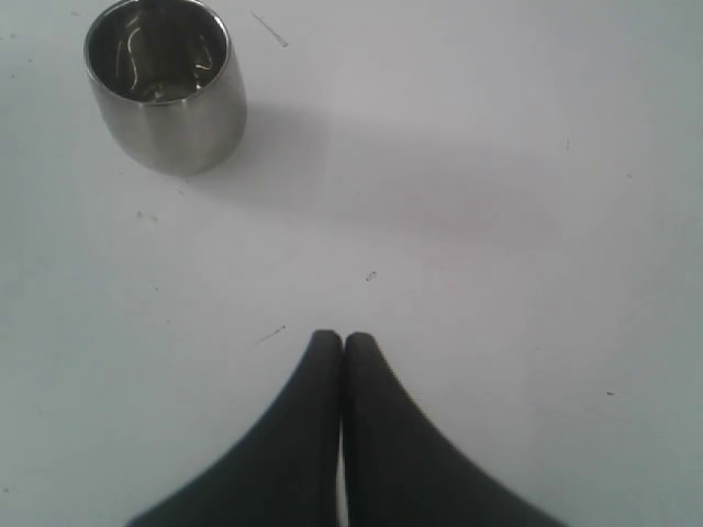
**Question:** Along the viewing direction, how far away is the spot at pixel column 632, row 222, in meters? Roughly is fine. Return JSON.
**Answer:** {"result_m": 0.35}

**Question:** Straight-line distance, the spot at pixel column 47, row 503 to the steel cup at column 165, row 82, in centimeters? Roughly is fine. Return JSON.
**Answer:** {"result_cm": 24}

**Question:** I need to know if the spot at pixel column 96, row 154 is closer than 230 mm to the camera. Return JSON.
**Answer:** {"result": false}

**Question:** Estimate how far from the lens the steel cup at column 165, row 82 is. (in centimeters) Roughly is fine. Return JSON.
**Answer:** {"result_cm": 34}

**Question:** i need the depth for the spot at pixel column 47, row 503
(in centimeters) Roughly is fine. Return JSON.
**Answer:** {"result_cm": 26}

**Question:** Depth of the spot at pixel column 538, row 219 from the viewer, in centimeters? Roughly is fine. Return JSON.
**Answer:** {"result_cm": 35}

